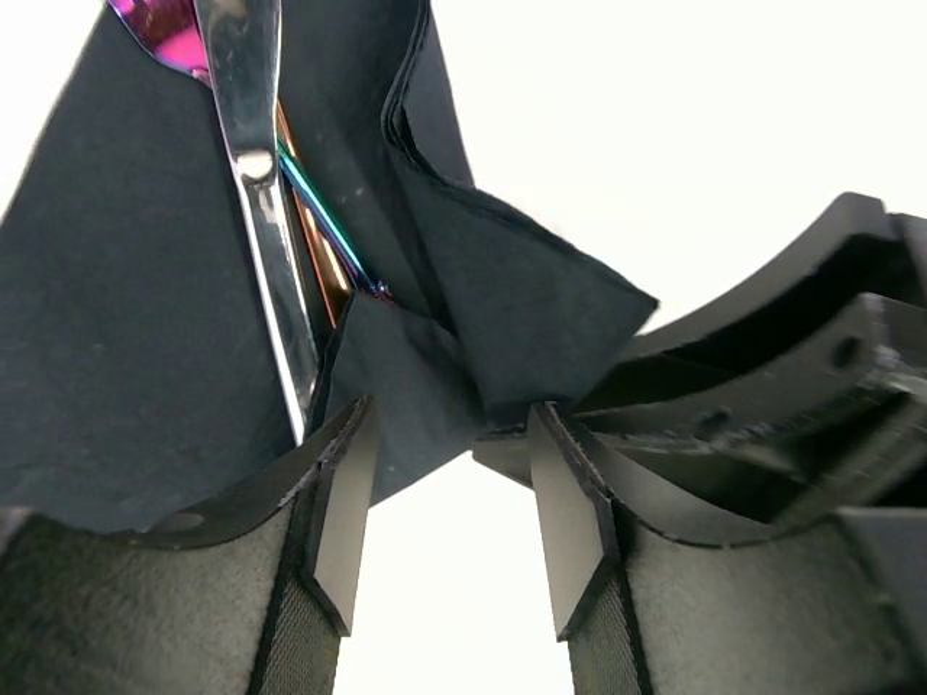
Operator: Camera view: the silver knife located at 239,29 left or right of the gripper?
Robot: Confirmed: left.
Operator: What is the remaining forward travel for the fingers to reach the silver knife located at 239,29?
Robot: About 0.083 m, forward only.
